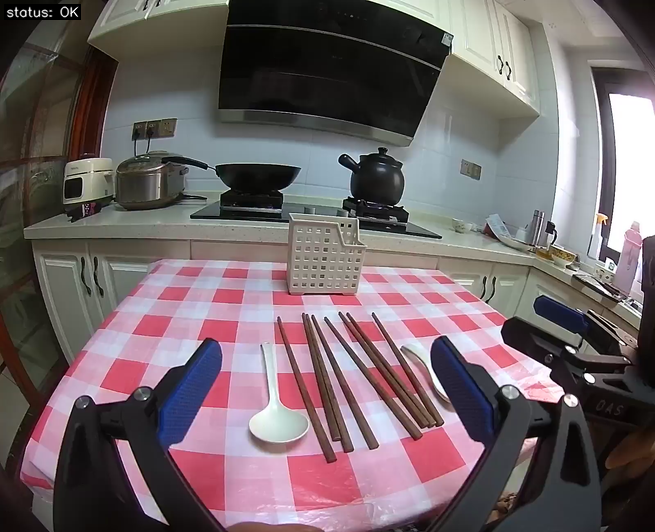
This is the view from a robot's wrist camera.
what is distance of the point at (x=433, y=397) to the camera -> Maybe 26.2 cm.
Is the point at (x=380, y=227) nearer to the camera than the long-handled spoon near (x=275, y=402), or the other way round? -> That's the long-handled spoon near (x=275, y=402).
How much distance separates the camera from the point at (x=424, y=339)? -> 38.7 cm from the camera.
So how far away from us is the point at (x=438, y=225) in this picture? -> Its depth is about 119.4 cm.
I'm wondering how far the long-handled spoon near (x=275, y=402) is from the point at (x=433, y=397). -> Estimated: 18.8 cm.
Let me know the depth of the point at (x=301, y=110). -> I'd say 91.2 cm.
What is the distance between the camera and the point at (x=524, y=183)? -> The point at (x=524, y=183) sits about 109.9 cm away.
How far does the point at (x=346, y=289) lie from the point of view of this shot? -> The camera is 50.9 cm from the point at (x=346, y=289).
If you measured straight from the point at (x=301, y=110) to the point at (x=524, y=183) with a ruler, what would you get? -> roughly 130.6 cm
